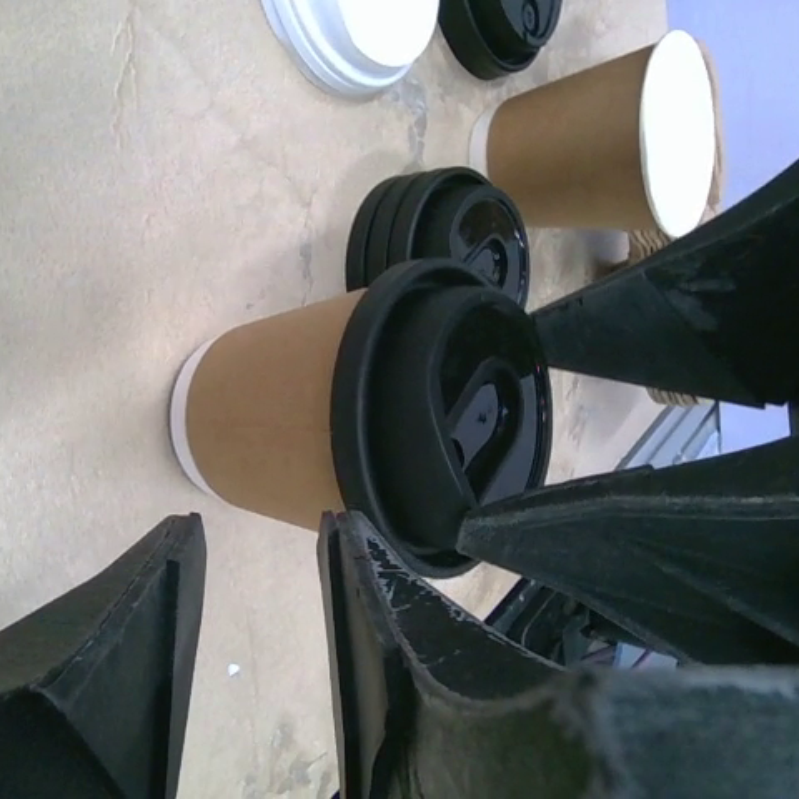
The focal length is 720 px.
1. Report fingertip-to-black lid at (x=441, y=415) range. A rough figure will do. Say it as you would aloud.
Five centimetres
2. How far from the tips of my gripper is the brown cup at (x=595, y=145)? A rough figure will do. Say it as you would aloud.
Twenty-five centimetres
